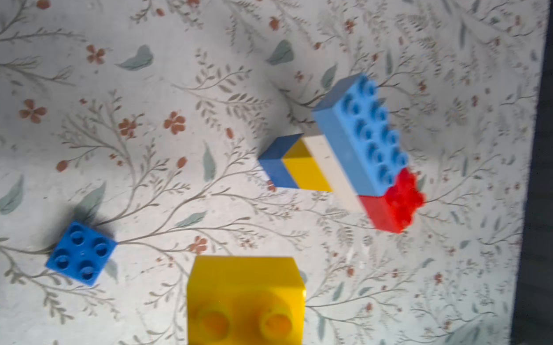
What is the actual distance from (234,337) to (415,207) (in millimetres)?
165

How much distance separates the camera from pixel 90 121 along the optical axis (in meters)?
0.19

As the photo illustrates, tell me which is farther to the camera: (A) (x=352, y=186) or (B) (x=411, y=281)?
(B) (x=411, y=281)

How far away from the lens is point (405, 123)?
1.294 ft

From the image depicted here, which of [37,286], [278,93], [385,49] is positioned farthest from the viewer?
[385,49]

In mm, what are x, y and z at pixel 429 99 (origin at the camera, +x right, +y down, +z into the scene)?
(194, -86, 421)

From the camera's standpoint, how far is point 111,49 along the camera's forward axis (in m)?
0.20

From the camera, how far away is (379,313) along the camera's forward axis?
37.5cm

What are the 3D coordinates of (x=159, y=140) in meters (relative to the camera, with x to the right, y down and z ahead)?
(-0.092, -0.023, 0.221)

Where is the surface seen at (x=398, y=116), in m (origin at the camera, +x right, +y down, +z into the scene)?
(0.143, -0.061, 0.386)

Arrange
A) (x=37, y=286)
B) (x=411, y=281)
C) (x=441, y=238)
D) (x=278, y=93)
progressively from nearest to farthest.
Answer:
(x=37, y=286) < (x=278, y=93) < (x=411, y=281) < (x=441, y=238)

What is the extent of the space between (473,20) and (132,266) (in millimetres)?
537

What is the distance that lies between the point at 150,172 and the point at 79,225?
0.06 meters

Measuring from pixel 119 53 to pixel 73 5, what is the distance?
38mm

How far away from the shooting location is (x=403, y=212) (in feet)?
0.65

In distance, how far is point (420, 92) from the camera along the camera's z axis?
1.345 ft

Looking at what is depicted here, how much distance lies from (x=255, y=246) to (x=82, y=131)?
6.58 inches

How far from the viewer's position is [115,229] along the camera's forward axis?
20.2 cm

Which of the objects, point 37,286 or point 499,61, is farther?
point 499,61

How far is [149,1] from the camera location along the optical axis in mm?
217

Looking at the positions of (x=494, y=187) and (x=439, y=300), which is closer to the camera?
(x=439, y=300)

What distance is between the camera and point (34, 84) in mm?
175

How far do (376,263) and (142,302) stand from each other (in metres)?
0.27
